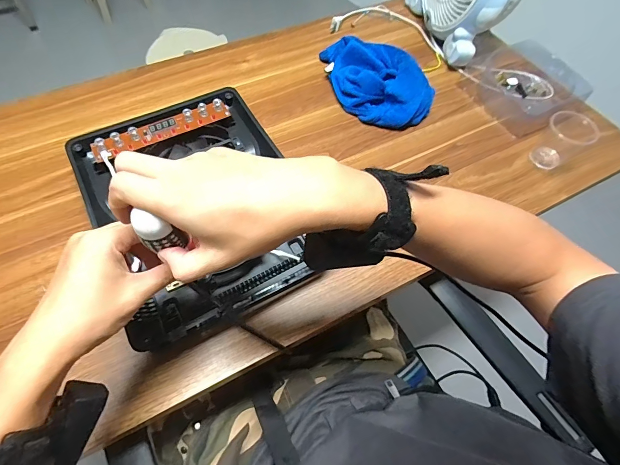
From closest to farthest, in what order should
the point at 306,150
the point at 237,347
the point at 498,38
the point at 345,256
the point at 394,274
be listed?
the point at 345,256 < the point at 237,347 < the point at 394,274 < the point at 306,150 < the point at 498,38

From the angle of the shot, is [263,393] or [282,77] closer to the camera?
[263,393]

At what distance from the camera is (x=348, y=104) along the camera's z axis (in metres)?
0.64

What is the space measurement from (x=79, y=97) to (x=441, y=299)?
719mm

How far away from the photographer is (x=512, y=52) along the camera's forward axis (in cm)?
80.6

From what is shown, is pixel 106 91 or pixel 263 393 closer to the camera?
pixel 263 393

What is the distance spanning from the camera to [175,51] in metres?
1.17

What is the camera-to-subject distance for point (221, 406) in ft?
1.71

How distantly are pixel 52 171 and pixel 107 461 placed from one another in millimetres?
422

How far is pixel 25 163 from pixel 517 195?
78.1 centimetres

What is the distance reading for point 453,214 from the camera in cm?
27.7

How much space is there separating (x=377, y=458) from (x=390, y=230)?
260mm

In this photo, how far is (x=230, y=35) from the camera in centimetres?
250.6

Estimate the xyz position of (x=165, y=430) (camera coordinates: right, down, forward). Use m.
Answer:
(-0.211, 0.287, 0.505)

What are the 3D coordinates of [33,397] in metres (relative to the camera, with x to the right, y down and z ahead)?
(-0.184, 0.109, 0.223)

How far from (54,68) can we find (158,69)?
2.06 m

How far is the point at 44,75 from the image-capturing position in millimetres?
2024

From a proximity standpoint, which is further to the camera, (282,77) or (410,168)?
(282,77)

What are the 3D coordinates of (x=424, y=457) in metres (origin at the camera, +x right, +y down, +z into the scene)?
(0.102, 0.203, 0.332)

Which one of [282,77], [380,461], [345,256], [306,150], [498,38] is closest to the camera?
[345,256]

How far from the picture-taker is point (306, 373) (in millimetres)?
560

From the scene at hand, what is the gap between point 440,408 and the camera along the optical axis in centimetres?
40.7

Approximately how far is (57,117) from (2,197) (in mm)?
173
